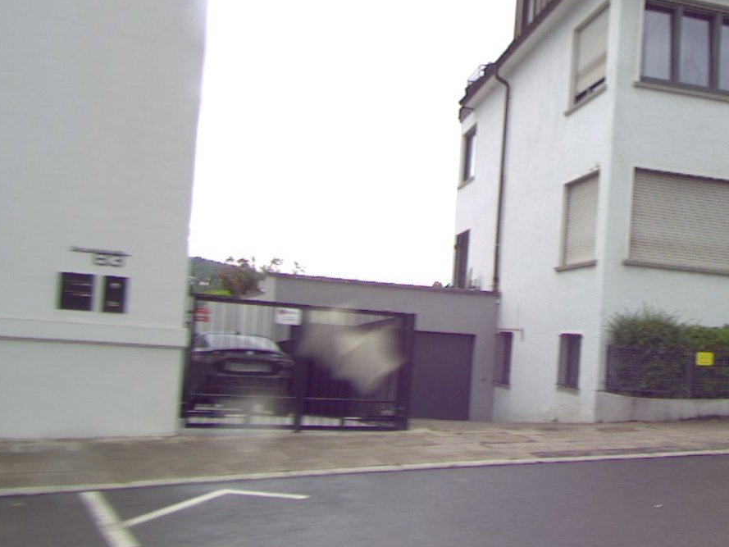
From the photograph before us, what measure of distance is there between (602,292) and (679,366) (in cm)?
177

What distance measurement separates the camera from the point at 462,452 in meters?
8.51

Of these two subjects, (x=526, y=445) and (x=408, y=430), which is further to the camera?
(x=408, y=430)

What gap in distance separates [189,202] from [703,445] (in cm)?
674

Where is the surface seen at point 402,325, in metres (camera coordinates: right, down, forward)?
(0.53, 0.68, 10.98)

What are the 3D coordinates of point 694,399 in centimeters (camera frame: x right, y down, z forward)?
(524, 192, 1217)

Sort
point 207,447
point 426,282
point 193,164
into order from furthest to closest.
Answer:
point 426,282
point 193,164
point 207,447

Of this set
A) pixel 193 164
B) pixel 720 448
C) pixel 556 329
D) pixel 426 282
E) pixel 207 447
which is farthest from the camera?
pixel 426 282

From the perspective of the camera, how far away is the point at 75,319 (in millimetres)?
9422

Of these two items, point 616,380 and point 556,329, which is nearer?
point 616,380

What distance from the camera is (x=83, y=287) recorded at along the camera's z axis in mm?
9464

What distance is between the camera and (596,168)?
13.8 meters

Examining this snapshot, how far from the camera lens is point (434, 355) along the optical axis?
19.5 metres

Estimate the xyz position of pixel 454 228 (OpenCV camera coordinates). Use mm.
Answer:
(2804, -1332, 24861)

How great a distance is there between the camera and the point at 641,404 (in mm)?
12219

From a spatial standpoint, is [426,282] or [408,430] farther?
[426,282]

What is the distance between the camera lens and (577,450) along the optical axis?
891cm

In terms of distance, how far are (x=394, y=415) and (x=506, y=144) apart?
1046 centimetres

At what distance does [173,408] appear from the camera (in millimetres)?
9959

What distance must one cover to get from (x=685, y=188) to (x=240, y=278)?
706 inches

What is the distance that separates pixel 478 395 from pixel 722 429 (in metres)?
9.17

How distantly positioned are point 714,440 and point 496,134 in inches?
487

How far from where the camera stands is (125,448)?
8496 mm
